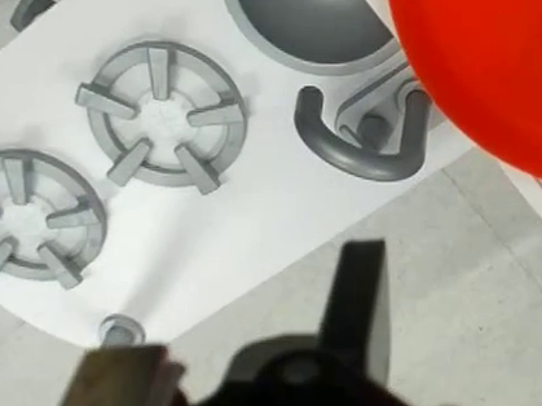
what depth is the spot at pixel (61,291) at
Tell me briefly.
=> Around 95.5 cm.
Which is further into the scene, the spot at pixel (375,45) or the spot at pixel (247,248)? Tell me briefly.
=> The spot at pixel (247,248) sits farther back.
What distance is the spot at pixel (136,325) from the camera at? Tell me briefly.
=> Approximately 96.2 cm.
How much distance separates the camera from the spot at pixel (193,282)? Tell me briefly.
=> Maybe 92.7 cm.
